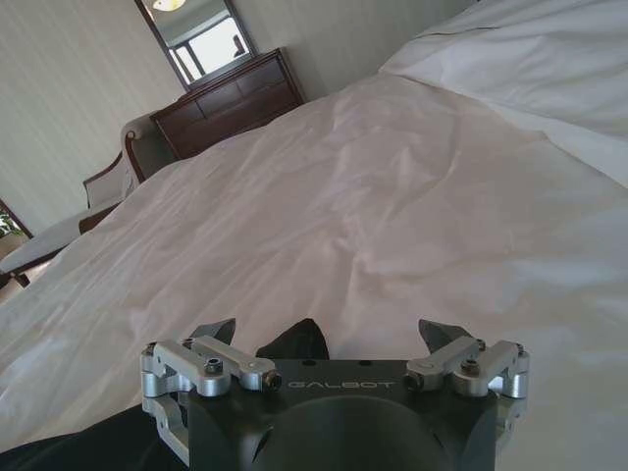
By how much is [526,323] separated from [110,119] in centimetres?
395.8

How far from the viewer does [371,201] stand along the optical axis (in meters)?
0.519

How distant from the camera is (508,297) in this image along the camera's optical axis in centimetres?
27.8

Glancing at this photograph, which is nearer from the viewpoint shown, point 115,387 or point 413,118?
point 115,387

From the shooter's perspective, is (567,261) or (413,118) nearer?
(567,261)

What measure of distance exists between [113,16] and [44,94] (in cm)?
96.9

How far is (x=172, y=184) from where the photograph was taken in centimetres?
130.3

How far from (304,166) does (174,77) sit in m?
3.083

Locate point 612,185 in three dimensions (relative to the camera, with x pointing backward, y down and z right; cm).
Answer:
(-32.5, -4.5, 25.8)

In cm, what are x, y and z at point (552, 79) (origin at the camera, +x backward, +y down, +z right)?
(-43.2, -18.0, 27.6)

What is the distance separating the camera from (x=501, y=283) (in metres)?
0.292

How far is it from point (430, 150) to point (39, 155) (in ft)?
13.714

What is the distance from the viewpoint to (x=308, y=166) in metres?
0.756

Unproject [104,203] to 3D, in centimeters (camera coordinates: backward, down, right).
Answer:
(-351.2, -32.3, -188.2)

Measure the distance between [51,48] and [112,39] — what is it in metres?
0.536

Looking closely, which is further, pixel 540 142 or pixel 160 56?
pixel 160 56

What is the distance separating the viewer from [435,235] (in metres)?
0.374

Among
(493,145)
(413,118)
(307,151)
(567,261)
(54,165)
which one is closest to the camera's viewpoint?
(567,261)

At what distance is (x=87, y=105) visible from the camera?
3.436 meters

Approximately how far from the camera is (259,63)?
9.329ft

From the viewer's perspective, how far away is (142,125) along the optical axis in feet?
9.628

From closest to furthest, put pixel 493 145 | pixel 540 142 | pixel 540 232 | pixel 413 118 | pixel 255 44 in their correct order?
pixel 540 232 → pixel 540 142 → pixel 493 145 → pixel 413 118 → pixel 255 44

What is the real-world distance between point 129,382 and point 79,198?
4062 mm
